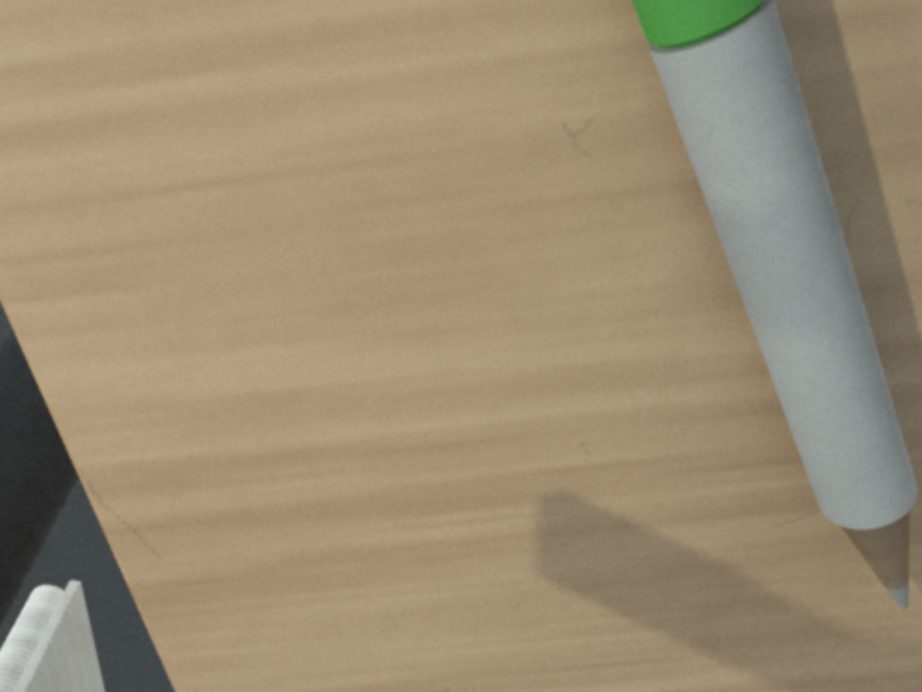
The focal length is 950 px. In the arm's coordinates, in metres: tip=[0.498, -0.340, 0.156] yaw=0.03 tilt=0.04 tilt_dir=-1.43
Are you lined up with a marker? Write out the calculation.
Marker: pixel (785, 250)
Going straight down, the gripper lands at: (503, 369)
Gap right in the image ~ 0.034 m
Gap up in the image ~ 0.028 m
Image right, in the arm's axes = (cos(yaw), sin(yaw)) = (cos(0.03), sin(0.03)) = (1.000, 0.030)
Image up, in the arm's axes = (-sin(yaw), cos(yaw)) = (-0.030, 1.000)
Move = gap right * image right + gap up * image up = 0.034 * (1.000, 0.030) + 0.028 * (-0.030, 1.000) = (0.033, 0.029) m
Target = tip + move = (0.498, -0.340) + (0.033, 0.029) = (0.531, -0.311) m
Distance to move = sqrt(0.033**2 + 0.029**2) = 0.044 m
Lined up (within 0.02 m)? 0.044 >= 0.02, so no
